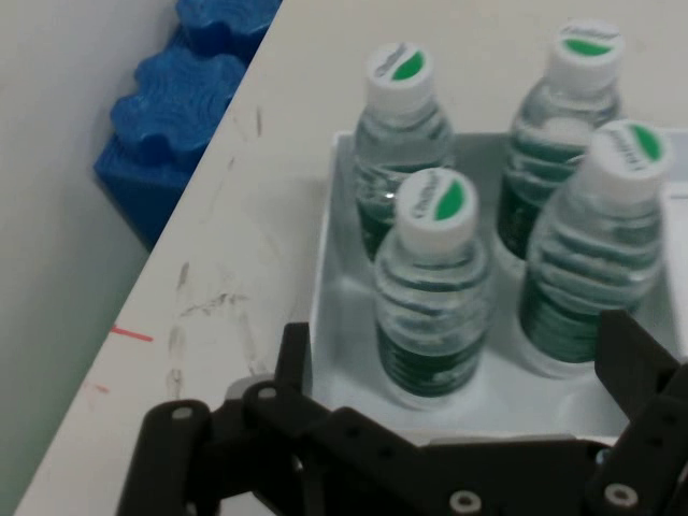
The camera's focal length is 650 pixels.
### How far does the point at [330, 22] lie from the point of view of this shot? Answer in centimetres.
60.0

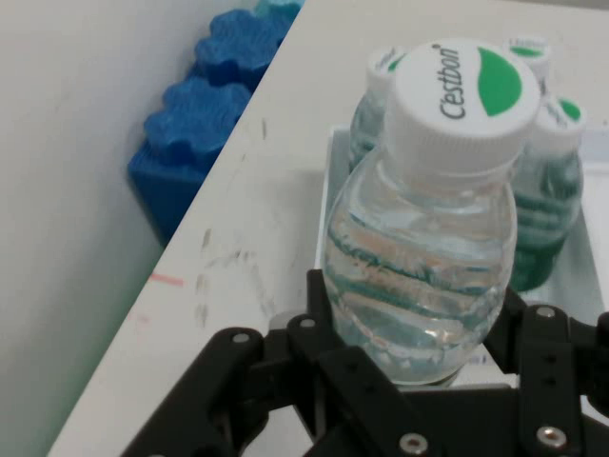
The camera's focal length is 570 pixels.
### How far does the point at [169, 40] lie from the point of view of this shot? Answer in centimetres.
74.1

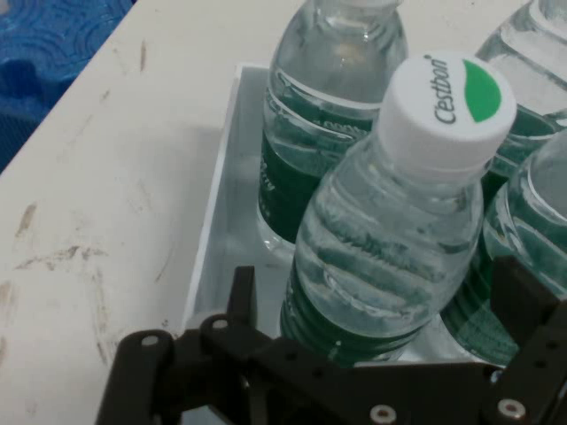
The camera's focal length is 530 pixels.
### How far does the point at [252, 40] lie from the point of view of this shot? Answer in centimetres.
42.2

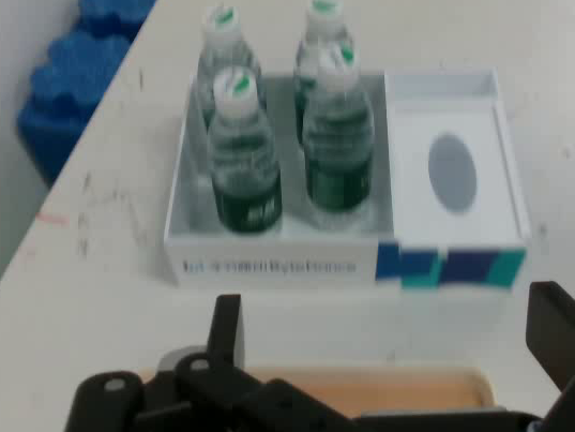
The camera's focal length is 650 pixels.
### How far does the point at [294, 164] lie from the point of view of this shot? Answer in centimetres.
66.5

